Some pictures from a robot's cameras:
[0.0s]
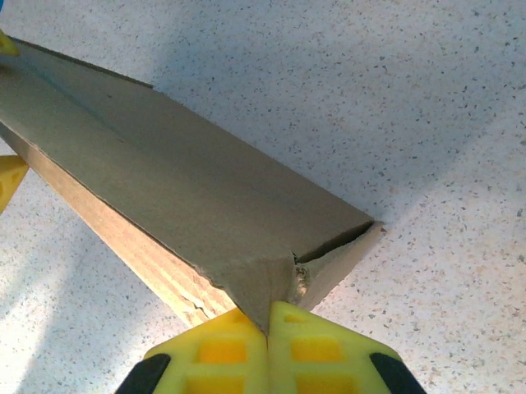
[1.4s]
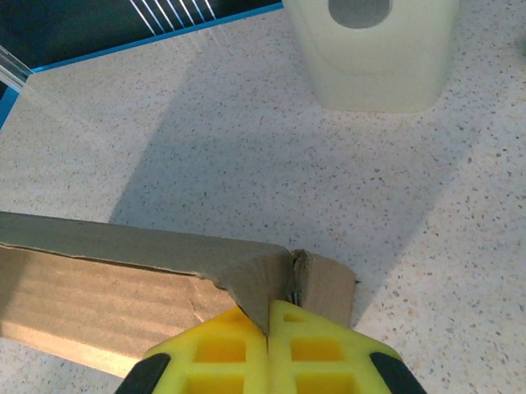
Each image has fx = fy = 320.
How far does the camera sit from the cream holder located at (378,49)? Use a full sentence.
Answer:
From the viewpoint of this photo, the cream holder located at (378,49) is 0.238 m away.
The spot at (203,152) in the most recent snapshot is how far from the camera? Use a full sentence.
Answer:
The distance from the camera to the spot at (203,152) in the most recent snapshot comes out to 0.361 m.
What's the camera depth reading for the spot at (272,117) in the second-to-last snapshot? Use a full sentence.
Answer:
The distance between the lens and the spot at (272,117) in the second-to-last snapshot is 0.309 m.
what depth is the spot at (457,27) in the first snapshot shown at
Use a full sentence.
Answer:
The camera depth at the spot at (457,27) in the first snapshot shown is 0.264 m.
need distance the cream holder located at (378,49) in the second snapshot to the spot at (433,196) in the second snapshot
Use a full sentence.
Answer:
The cream holder located at (378,49) in the second snapshot and the spot at (433,196) in the second snapshot sit about 0.122 m from each other.
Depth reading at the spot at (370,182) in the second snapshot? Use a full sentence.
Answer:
The camera sees the spot at (370,182) in the second snapshot at a depth of 0.280 m.
